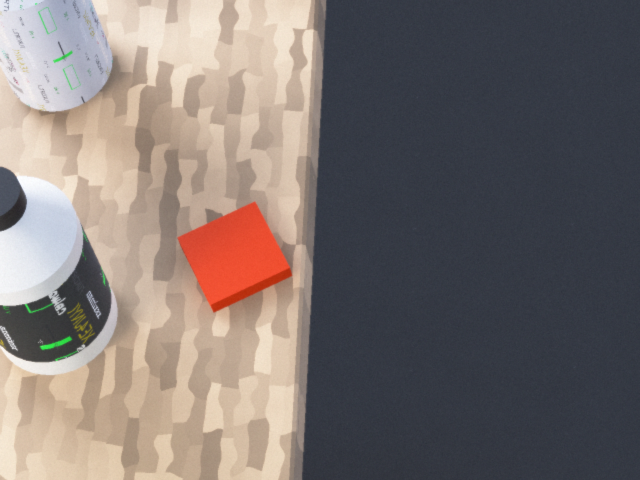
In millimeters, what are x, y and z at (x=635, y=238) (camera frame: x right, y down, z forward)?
(299, -1, 2031)

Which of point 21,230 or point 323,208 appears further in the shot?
point 323,208

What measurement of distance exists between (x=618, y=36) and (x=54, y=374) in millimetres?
1138

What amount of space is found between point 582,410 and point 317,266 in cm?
29.6

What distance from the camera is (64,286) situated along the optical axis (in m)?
1.067

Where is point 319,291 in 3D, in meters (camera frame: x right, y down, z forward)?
(0.000, 0.049, 2.049)

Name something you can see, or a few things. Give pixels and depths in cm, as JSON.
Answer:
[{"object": "tile", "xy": [234, 256], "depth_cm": 114.1}]

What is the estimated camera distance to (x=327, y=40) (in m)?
2.190

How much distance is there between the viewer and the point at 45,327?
108.6 centimetres

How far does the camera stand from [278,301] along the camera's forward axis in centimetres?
113.5

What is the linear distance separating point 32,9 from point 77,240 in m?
0.138

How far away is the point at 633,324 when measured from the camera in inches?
78.26

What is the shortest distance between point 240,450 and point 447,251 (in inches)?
38.37

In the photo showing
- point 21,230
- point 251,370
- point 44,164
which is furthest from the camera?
point 44,164

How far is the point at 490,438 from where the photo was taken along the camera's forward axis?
76.83 inches

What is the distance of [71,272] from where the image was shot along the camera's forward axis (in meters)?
1.066

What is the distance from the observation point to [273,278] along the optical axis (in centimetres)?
113.5

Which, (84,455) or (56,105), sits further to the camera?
(56,105)
